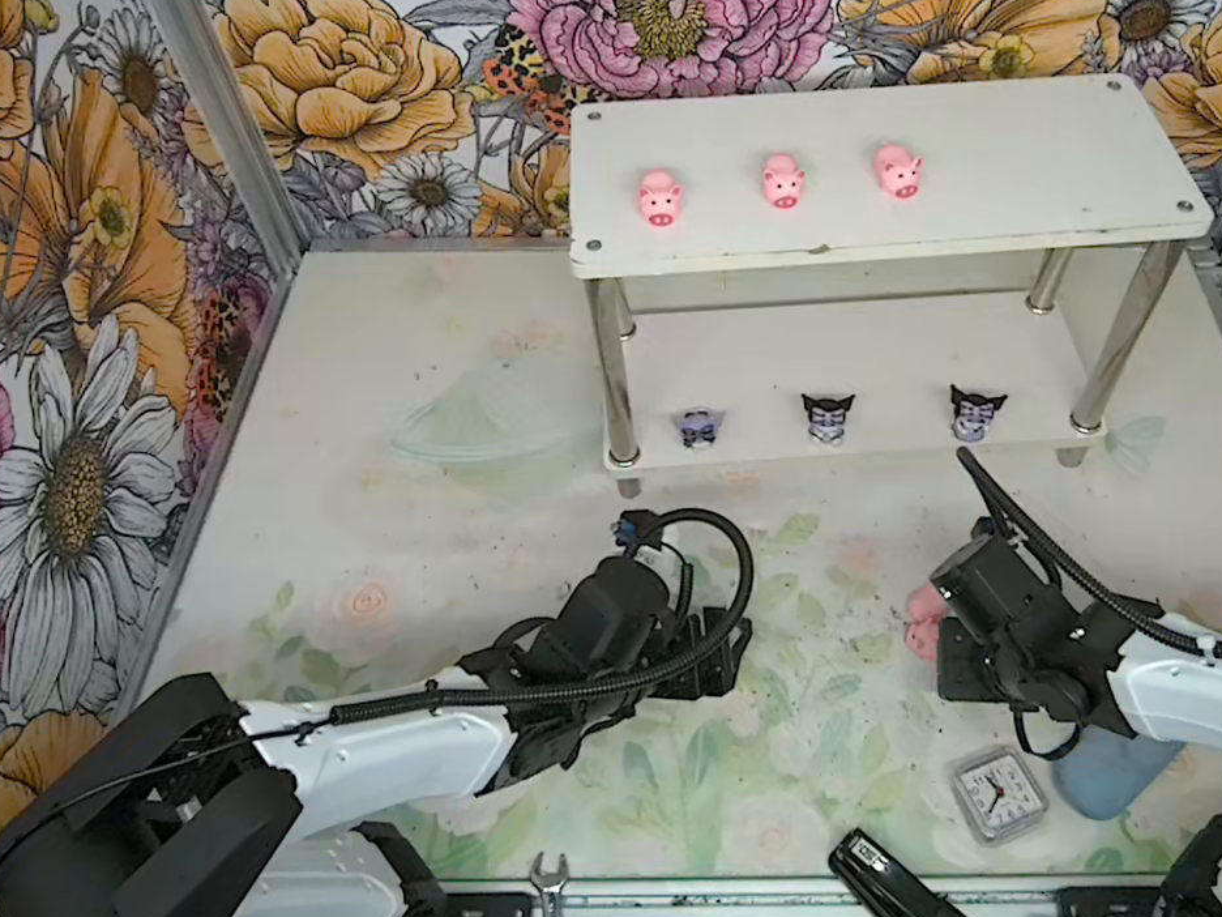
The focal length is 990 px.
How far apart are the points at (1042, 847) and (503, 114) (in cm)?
89.3
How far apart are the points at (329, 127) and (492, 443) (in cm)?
41.2
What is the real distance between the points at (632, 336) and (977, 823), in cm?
55.5
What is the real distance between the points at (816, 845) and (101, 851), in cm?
53.8
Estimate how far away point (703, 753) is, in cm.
84.8
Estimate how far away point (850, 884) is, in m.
0.776
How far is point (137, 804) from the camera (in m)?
0.471
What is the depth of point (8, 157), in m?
0.772
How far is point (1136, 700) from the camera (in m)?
0.602
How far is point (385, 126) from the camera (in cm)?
112.4
